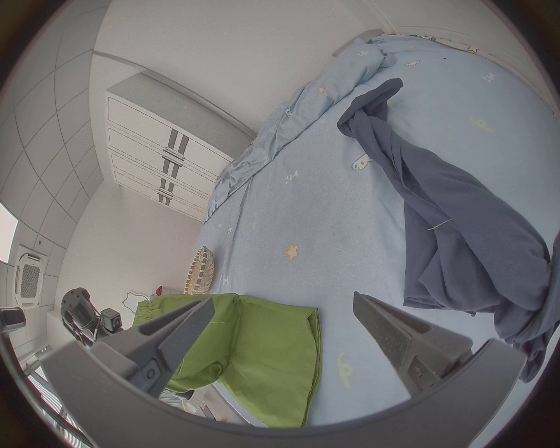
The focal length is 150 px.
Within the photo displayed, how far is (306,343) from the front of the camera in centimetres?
20.0

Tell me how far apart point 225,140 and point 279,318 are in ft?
5.137

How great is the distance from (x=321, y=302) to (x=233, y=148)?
1.536m

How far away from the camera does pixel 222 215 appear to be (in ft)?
3.000

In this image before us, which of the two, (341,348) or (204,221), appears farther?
(204,221)

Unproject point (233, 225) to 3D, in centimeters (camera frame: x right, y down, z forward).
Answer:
(-20.8, 0.5, 67.5)

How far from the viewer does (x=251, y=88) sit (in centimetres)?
113.4

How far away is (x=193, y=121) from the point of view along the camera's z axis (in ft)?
3.708

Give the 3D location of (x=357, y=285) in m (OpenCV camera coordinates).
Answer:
(0.111, 0.087, 0.192)

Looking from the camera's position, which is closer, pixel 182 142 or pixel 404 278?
pixel 404 278

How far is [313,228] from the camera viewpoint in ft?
1.000

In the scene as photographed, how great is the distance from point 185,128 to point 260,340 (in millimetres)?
1549

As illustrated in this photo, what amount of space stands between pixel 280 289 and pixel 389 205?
25.7 cm

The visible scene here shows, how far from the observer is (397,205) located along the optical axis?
185 mm

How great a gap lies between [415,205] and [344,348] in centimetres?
21.1

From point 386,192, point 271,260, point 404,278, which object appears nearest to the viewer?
point 404,278

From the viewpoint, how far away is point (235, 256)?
0.531 m

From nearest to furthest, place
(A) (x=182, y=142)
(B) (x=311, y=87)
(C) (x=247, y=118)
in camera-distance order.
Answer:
(B) (x=311, y=87), (A) (x=182, y=142), (C) (x=247, y=118)

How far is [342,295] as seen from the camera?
0.203 metres

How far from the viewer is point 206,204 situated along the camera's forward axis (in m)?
2.015

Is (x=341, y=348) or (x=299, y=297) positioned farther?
(x=299, y=297)

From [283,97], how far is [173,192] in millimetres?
1805

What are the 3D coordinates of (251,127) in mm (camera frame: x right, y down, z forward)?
(-312, -1099, 1523)
